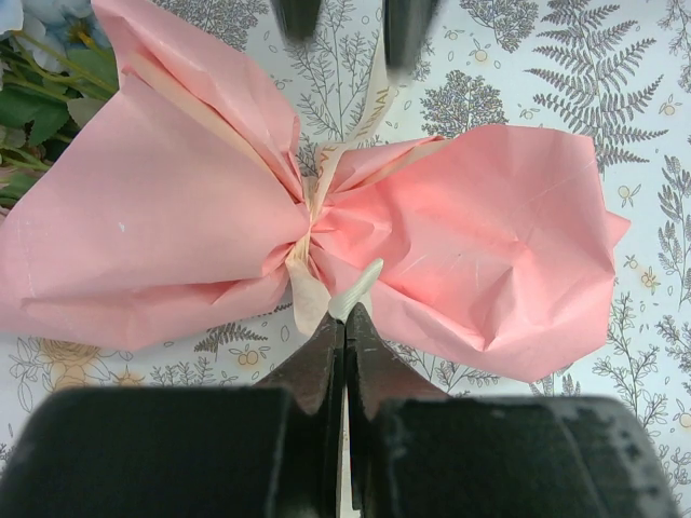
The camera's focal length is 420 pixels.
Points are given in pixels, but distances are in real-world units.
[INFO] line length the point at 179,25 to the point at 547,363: 10.2 inches
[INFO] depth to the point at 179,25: 8.4 inches
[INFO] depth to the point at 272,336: 11.2 inches
